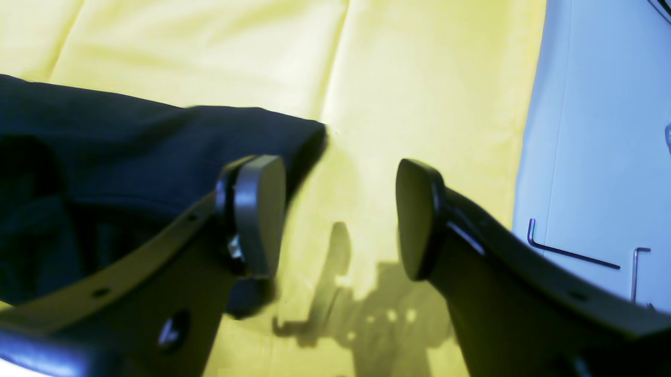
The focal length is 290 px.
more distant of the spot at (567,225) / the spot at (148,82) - The spot at (567,225)
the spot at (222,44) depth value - 277 millimeters
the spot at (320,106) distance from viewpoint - 286 millimeters
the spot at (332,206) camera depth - 277 millimeters
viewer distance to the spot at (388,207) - 289 millimeters
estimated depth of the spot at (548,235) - 310 millimeters
